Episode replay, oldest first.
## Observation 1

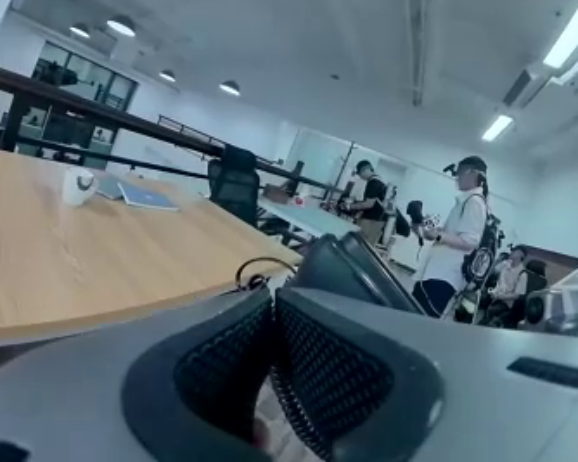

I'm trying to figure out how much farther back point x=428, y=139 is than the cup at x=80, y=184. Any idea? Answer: 165.3 inches
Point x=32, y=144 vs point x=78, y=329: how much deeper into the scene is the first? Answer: 16.2 inches
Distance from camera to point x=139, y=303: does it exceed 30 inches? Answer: nope
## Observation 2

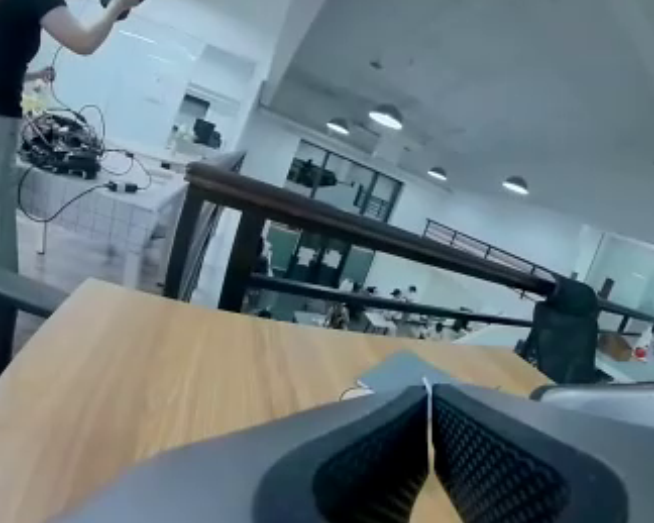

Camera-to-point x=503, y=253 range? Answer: 204.4 inches
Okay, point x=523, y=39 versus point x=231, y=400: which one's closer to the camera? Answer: point x=231, y=400
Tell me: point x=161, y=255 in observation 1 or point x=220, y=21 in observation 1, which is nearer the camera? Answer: point x=161, y=255 in observation 1
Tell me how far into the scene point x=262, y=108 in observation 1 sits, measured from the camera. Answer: 202.6 inches
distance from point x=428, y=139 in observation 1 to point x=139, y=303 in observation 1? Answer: 223.2 inches
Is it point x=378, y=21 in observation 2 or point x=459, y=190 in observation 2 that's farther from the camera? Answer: point x=459, y=190 in observation 2
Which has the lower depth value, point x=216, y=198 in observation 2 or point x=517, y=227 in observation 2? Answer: point x=216, y=198 in observation 2
